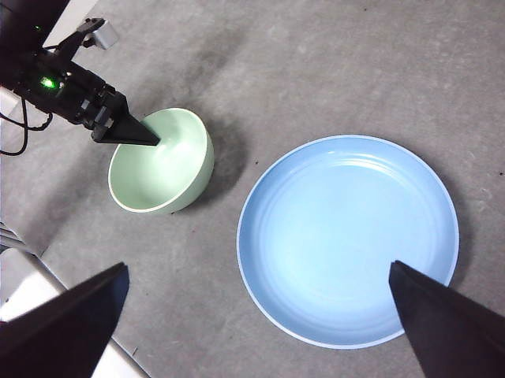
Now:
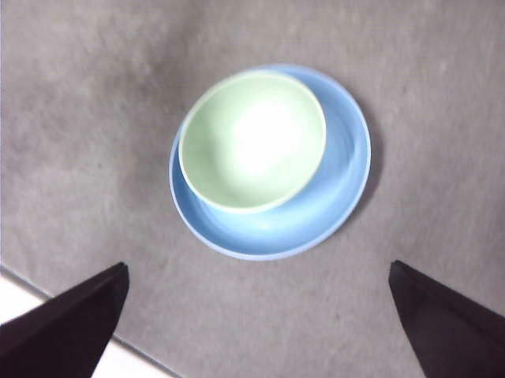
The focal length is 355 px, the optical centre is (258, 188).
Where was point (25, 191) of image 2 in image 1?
[104, 227]
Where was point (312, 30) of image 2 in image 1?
[399, 98]
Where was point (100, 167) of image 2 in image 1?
[172, 214]
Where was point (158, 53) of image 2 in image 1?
[239, 109]
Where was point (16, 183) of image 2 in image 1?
[97, 218]
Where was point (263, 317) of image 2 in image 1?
out of view
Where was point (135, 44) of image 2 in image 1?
[219, 98]
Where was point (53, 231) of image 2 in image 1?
hidden
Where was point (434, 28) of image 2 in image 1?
out of view
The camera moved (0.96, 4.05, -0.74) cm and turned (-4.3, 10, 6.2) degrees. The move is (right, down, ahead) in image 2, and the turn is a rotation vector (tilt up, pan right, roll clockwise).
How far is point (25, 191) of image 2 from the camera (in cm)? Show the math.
Same point in image 1: (104, 227)
Lens distortion: small
Corrected for the turn = (104, 227) rotated by (4.3, -10, -6.2) degrees = (29, 224)
Disparity in y = 224 - 191 = 33 px
Pixels from centre = 224 - 188 = 36 px
Depth = (focal length · move down - pixels from centre · move ahead) / disparity = (355 · 4.05 - 36 · (-0.74)) / 33 = (1437.75 - (-26.64)) / 33 = 1464.39 / 33 = 44.4 cm
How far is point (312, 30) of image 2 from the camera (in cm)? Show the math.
Same point in image 1: (399, 98)
Lens distortion: small
Corrected for the turn = (399, 98) rotated by (4.3, -10, -6.2) degrees = (322, 63)
Disparity in y = 63 - 30 = 33 px
Pixels from centre = 63 - 188 = -125 px
Depth = (focal length · move down - pixels from centre · move ahead) / disparity = (355 · 4.05 - (-125) · (-0.74)) / 33 = (1437.75 - 92.5) / 33 = 1345.25 / 33 = 40.8 cm
